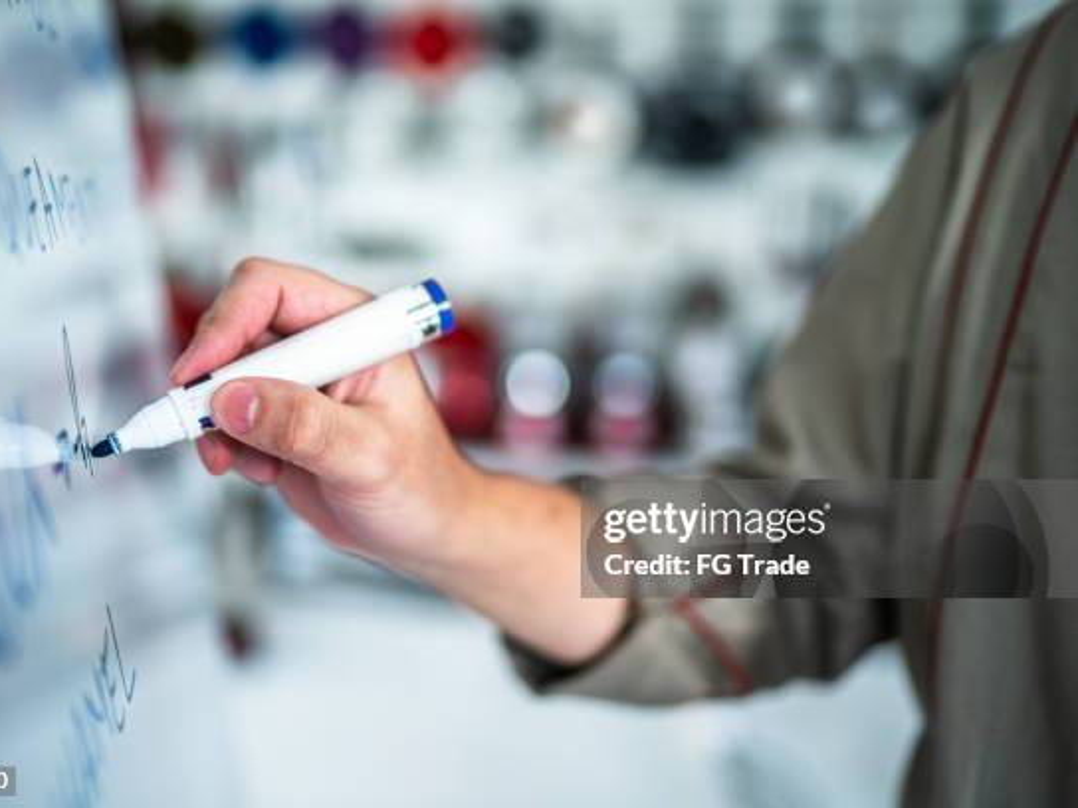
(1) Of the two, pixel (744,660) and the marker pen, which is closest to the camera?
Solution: marker pen
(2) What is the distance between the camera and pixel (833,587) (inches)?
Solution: 28
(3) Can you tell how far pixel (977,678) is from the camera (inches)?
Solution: 24
